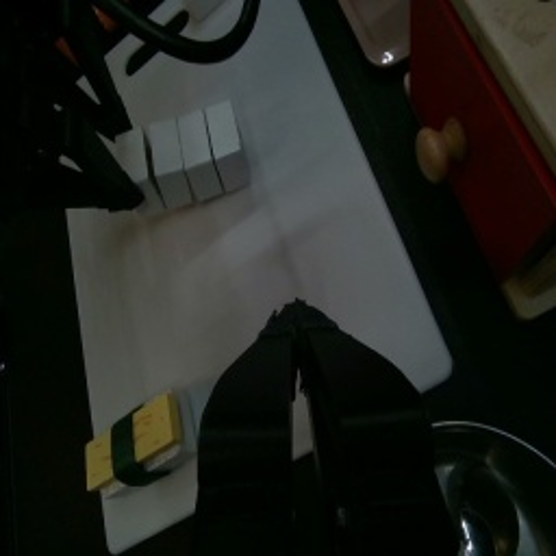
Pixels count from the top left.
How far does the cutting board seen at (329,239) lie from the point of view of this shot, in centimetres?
25.4 cm
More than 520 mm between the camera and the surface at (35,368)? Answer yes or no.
No
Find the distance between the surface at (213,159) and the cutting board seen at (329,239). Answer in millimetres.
102 mm
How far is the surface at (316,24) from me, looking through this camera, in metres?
0.305 m
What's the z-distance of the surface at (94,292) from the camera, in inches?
13.5 in
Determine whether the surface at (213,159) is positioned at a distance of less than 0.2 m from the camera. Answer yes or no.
No
